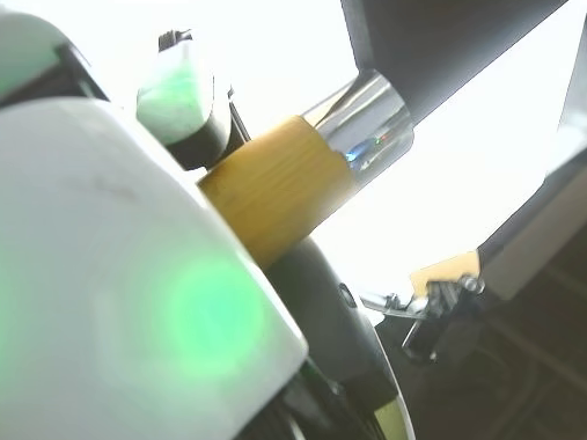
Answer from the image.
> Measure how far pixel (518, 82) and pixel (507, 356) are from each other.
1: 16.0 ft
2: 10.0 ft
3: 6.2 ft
3
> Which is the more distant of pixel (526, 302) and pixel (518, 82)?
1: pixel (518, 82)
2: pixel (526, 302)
2
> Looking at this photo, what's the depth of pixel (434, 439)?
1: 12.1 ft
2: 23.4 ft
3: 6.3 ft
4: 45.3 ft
3
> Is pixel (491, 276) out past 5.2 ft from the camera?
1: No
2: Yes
2
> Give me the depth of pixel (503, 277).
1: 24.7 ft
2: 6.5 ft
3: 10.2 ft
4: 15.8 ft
2
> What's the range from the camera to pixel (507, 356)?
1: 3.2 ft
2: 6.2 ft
2
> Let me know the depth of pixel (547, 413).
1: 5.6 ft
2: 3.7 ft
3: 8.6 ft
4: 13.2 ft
1
